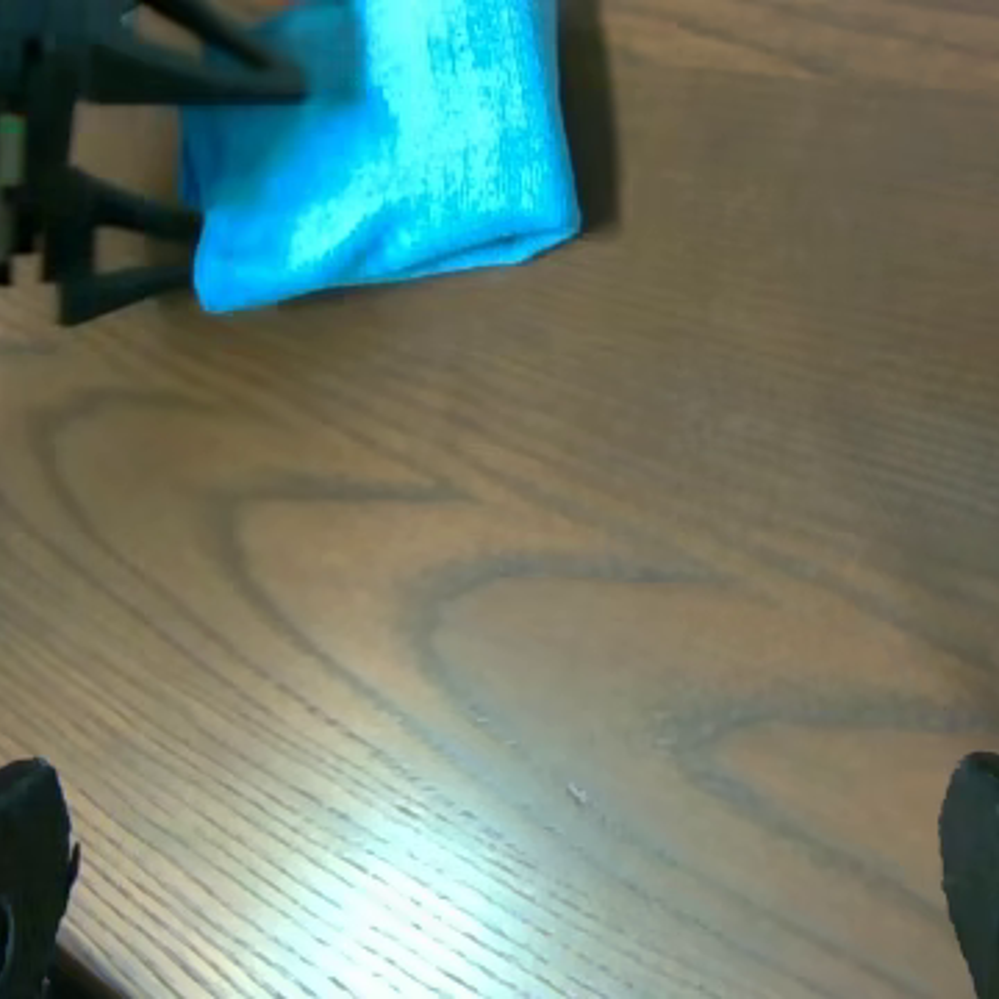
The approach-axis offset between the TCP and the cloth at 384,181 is 0.263 metres.
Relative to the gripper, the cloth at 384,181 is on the left.
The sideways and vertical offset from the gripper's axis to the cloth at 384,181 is 0.040 metres to the left and 0.040 metres up.
